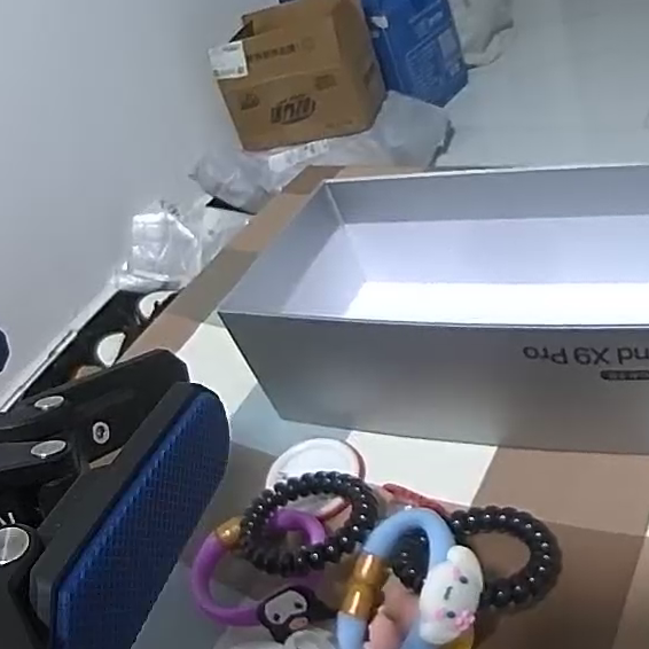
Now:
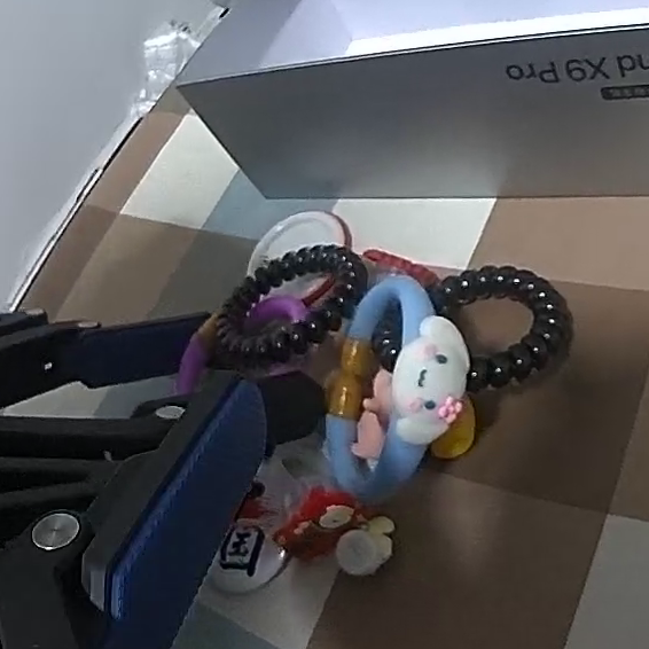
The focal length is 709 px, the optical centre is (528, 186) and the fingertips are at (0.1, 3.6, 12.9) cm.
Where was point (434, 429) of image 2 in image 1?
[450, 634]
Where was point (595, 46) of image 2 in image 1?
[600, 339]
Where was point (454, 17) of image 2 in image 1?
[467, 280]
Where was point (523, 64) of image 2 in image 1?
[538, 347]
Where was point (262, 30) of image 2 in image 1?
[291, 268]
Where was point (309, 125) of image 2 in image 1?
[334, 365]
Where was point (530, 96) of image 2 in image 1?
[539, 371]
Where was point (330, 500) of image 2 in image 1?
out of view
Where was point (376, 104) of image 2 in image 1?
[400, 359]
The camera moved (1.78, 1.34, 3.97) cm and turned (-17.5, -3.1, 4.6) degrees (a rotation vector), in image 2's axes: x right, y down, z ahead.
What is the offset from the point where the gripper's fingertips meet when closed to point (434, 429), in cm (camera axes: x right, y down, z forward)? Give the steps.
Same point in image 1: (450, 634)
Lens distortion: large, but it mostly cancels out here
With the camera's turn undone = (450, 634) rotated by (17.5, 3.1, -4.6) degrees = (520, 375)
Parallax in x = 520 - 434 = 86 px
Pixels from centre = 520 - 528 = -8 px
Depth = (focal length * move right - pixels from centre * move ahead) / parallax = (709 * 1.78 - (-8) * 3.97) / 86 = (1262.02 - (-31.76)) / 86 = 1293.78 / 86 = 15.0 cm
Right of the camera ~ -2.1 cm
Down from the camera ~ 5.4 cm
Offset = (right, down, depth) - fingertips = (-2.1, 5.4, 15.0) - (0.1, 3.6, 12.9) = (-2.2, 1.8, 2.1) cm
Between the fingers? no
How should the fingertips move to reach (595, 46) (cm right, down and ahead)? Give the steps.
Same point in image 1: (600, 339)
Lens distortion: too large to triangulate
Depth by eye ~ 17.3 cm
Right of the camera = (x - centre x) * depth / focal length = (595 - 528) * 17.3 / 709 = 1.6 cm
Down from the camera = (y - centre y) * depth / focal length = (46 - 186) * 17.3 / 709 = -3.4 cm
Offset = (right, down, depth) - fingertips = (1.6, -3.4, 17.3) - (0.1, 3.6, 12.9) = (1.5, -7.0, 4.4) cm
Between the fingers? no
